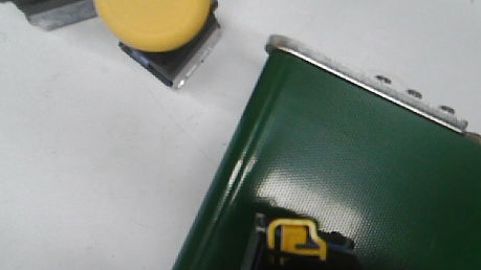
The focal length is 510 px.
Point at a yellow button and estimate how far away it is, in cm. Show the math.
Location: (154, 5)
Endpoints: (96, 8), (209, 8)
Size in pixels = 209 - 96 = 113 px
Physical size: about 3.7 cm
Depth = focal length * physical size / size in pixels = 510 * 3.7 / 113 = 16.7 cm
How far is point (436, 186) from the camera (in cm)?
19.6
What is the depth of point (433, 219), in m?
0.20
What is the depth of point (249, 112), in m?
0.19
